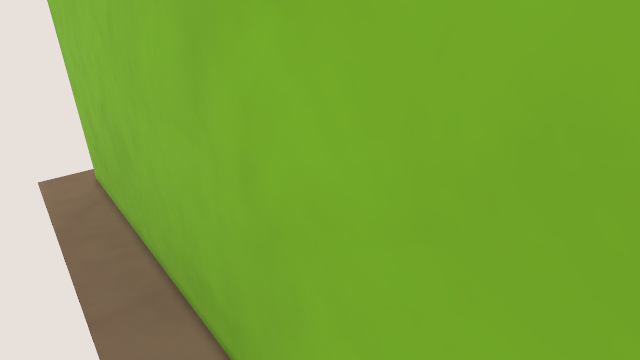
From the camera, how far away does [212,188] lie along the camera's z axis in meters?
1.16

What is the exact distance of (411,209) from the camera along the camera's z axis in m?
0.56

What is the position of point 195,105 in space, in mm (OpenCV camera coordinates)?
(-292, -175, 1099)

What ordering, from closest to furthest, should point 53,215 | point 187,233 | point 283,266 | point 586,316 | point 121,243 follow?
point 586,316, point 283,266, point 187,233, point 121,243, point 53,215

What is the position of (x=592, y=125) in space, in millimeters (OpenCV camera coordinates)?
(207, -41, 356)

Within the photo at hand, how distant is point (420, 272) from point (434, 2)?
311mm

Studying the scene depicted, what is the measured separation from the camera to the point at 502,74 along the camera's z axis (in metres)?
0.41

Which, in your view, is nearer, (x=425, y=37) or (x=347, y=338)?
(x=425, y=37)

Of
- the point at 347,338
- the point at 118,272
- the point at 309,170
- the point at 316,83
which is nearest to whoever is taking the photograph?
the point at 316,83

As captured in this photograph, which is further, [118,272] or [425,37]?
[118,272]

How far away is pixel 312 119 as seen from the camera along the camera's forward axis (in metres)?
0.69

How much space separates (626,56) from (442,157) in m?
0.20

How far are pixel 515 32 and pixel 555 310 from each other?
251 mm

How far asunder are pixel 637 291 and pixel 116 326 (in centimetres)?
170.2

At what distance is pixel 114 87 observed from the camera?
1838 millimetres

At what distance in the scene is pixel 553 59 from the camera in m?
0.37

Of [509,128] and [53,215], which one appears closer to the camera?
[509,128]

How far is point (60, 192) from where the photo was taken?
3024 millimetres

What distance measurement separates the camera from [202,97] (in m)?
1.04

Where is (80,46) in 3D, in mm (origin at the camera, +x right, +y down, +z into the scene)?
(-1150, -641, 2250)

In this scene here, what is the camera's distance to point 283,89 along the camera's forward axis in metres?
0.73

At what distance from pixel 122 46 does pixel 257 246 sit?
93.9cm

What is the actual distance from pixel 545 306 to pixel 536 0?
0.888 ft
